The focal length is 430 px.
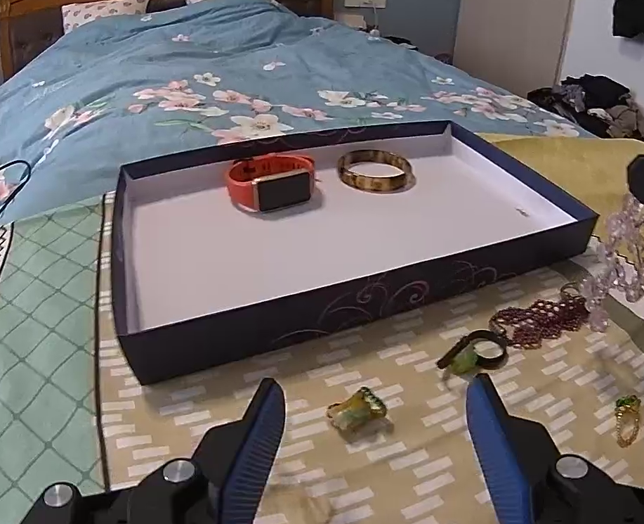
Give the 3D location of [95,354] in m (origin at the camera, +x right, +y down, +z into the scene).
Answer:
(-0.117, 0.045, 0.195)

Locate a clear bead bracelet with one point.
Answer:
(624, 259)

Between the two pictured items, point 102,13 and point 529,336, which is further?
point 102,13

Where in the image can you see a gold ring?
(626,420)

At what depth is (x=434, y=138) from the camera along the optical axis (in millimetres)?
388

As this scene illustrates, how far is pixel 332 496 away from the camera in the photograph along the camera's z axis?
0.143 metres

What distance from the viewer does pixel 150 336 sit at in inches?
6.62

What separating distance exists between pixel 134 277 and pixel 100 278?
2.5cm

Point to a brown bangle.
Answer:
[375,172]

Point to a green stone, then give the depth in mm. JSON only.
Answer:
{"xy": [473, 354], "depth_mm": 187}

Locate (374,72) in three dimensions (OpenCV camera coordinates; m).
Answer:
(0.129, -0.503, 1.068)

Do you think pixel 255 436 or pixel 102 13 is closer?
pixel 255 436

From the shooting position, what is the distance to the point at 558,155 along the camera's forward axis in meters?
0.412

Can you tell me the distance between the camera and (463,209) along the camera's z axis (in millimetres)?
311

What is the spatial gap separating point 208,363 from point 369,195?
0.186m

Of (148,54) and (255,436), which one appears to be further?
(148,54)

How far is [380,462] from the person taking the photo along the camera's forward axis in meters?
0.155

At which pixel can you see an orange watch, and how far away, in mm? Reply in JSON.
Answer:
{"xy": [273, 185], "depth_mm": 288}

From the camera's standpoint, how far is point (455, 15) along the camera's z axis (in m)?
2.359

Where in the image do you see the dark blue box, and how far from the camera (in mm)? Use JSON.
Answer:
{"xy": [301, 315], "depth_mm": 195}

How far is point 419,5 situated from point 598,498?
9.145 feet

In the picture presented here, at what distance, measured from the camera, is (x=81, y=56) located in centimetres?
132.0

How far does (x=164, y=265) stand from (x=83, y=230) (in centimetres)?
9.5
